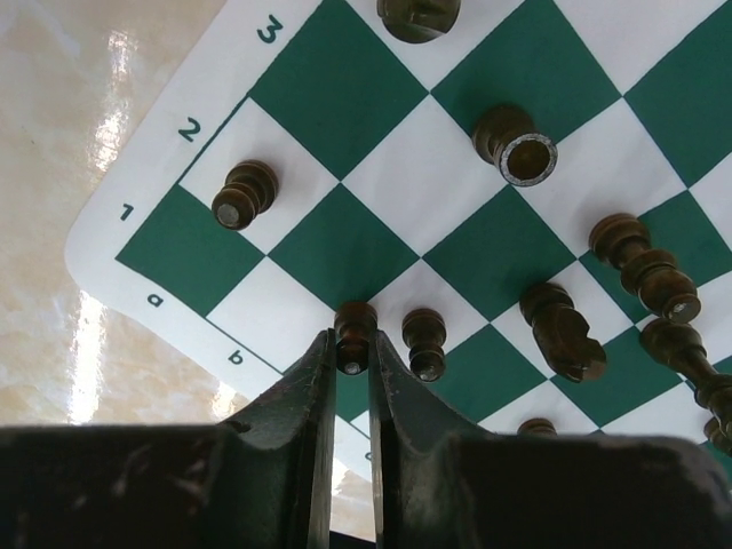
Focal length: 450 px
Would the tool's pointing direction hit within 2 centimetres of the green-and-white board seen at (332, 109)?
no
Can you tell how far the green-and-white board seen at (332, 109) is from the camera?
13 centimetres.
